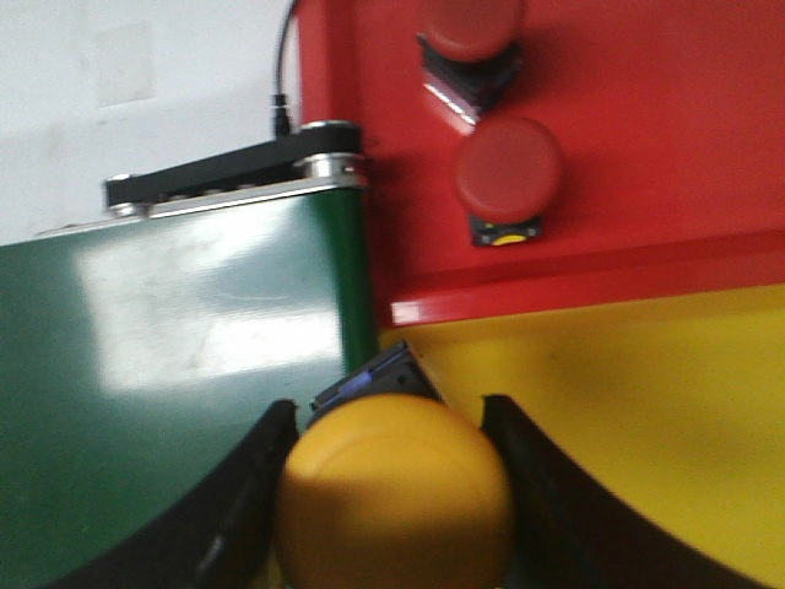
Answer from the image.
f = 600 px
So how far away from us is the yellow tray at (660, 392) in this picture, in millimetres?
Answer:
approx. 269 mm
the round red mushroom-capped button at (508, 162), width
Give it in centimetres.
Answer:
approx. 4 cm
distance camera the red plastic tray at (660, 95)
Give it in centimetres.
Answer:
approx. 28 cm
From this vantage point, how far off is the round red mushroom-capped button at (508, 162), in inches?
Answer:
approx. 8 in
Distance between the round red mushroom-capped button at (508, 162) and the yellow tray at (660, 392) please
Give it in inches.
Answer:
approx. 5 in
